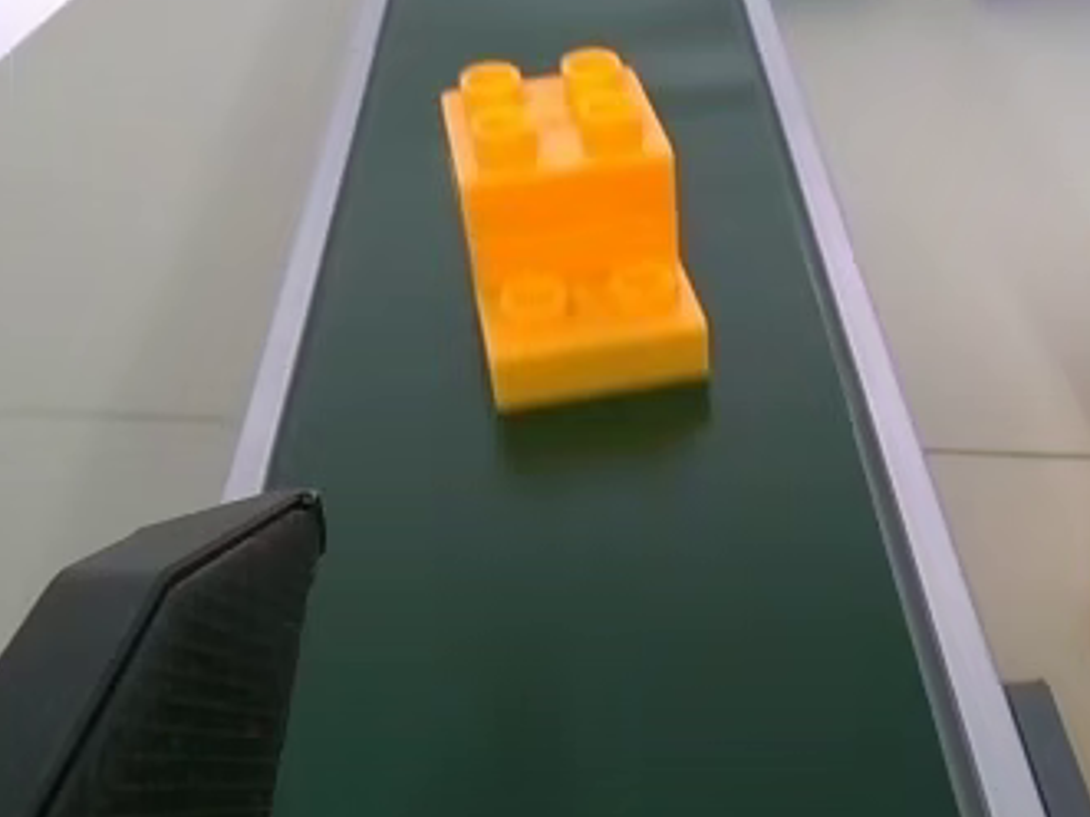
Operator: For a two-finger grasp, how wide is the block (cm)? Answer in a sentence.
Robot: A gripper closing on the block needs an opening of about 3.1 cm.
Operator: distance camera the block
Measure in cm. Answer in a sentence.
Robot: The camera is separated from the block by 19.0 cm.
